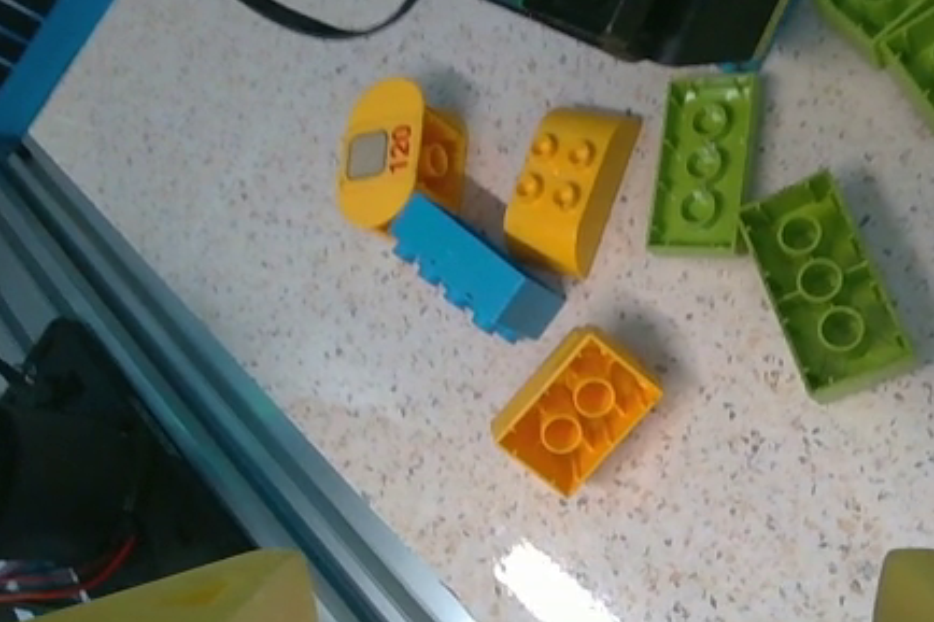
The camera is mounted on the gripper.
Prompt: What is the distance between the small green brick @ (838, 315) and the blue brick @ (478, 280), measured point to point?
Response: Approx. 4.7 inches.

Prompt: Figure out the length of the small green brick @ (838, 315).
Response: Approx. 2.6 inches.

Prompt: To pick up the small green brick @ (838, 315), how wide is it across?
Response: Approx. 1.2 inches.

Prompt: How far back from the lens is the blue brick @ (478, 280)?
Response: Approx. 11.5 inches.

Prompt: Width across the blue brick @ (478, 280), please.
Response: Approx. 0.9 inches.

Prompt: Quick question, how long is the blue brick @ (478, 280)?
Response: Approx. 2.7 inches.

